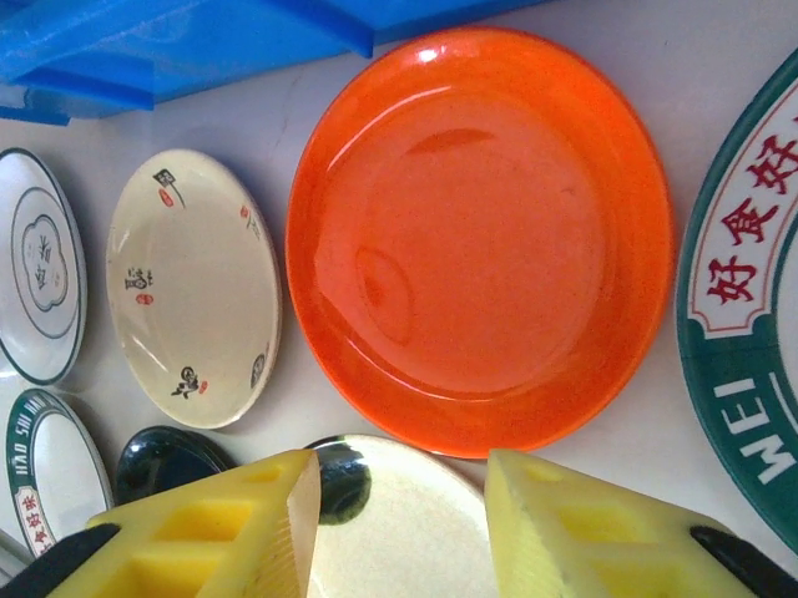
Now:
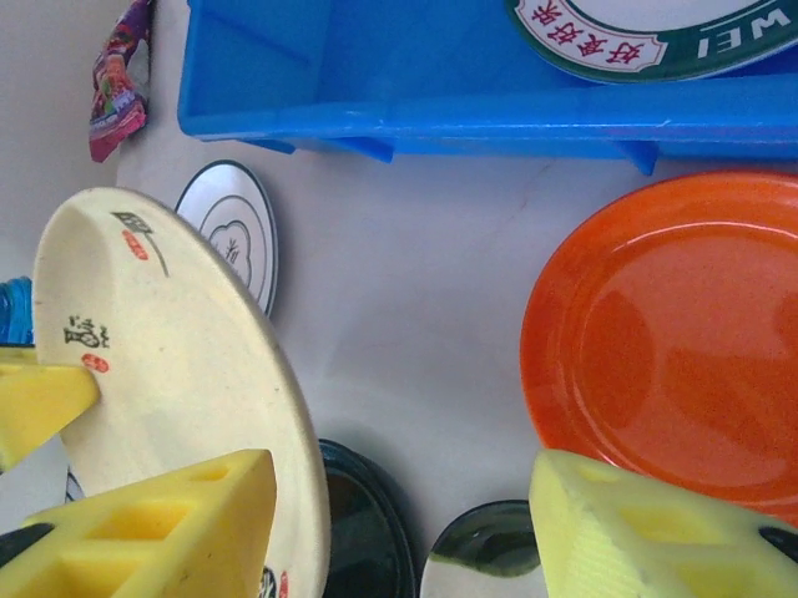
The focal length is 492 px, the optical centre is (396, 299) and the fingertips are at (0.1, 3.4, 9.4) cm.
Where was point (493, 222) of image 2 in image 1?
[262, 151]
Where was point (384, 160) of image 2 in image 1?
[141, 106]
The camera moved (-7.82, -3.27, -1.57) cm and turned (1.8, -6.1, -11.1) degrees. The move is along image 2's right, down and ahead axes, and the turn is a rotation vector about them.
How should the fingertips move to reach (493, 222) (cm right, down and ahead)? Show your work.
Match in image 1: (262, 151)
Lens distortion: small
With the camera's turn undone = (262, 151) rotated by (-1.8, 6.1, 11.1) degrees = (346, 153)
Disparity in x = 346 - 493 = -147 px
Pixels from centre = 346 - 396 = -50 px
Depth = (focal length * move right - pixels from centre * move ahead) / disparity = (492 * (-7.82) - (-50) * (-1.57)) / (-147) = (-3847.44 - 78.5) / (-147) = -3925.94 / (-147) = 26.7 cm
Right of the camera = (x - centre x) * depth / focal length = (493 - 396) * 26.7 / 492 = 5.3 cm
Down from the camera = (y - centre y) * depth / focal length = (222 - 299) * 26.7 / 492 = -4.2 cm
Offset = (right, down, depth) - fingertips = (5.3, -4.2, 26.7) - (0.1, 3.4, 9.4) = (5.2, -7.6, 17.3) cm
Between the fingers? no
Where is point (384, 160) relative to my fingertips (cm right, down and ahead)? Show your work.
Match in image 1: (141, 106)
Lens distortion: small
With the camera's turn undone = (141, 106) rotated by (-1.8, 6.1, 11.1) degrees = (244, 94)
Disparity in x = 244 - 384 = -140 px
Pixels from centre = 244 - 396 = -152 px
Depth = (focal length * move right - pixels from centre * move ahead) / disparity = (492 * (-7.82) - (-152) * (-1.57)) / (-140) = (-3847.44 - 238.64) / (-140) = -4086.08 / (-140) = 29.2 cm
Right of the camera = (x - centre x) * depth / focal length = (384 - 396) * 29.2 / 492 = -0.7 cm
Down from the camera = (y - centre y) * depth / focal length = (160 - 299) * 29.2 / 492 = -8.2 cm
Offset = (right, down, depth) - fingertips = (-0.7, -8.2, 29.2) - (0.1, 3.4, 9.4) = (-0.8, -11.6, 19.8) cm
Between the fingers? no
